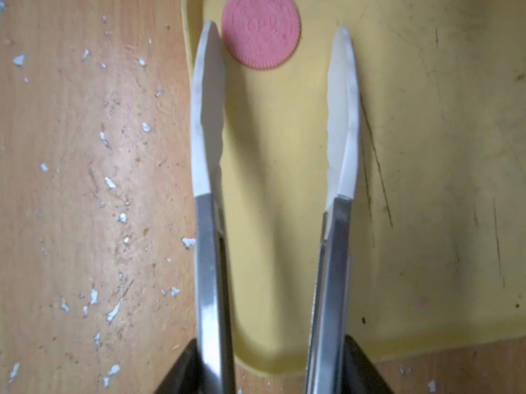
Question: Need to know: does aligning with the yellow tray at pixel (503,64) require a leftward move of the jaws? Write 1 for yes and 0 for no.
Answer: 0

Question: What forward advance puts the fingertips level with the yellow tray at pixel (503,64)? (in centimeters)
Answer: 12.1 centimeters along the approach axis.

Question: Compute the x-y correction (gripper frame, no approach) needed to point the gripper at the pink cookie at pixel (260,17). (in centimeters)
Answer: It's 0.4 centimeters left and 10.3 centimeters up in the gripper's frame.

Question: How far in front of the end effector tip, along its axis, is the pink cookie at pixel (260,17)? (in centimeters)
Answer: The pink cookie at pixel (260,17): 11.2 centimeters.

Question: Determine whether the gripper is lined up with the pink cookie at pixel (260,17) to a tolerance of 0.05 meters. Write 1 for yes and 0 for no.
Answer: 0

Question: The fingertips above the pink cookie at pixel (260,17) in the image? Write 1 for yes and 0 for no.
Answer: 0.

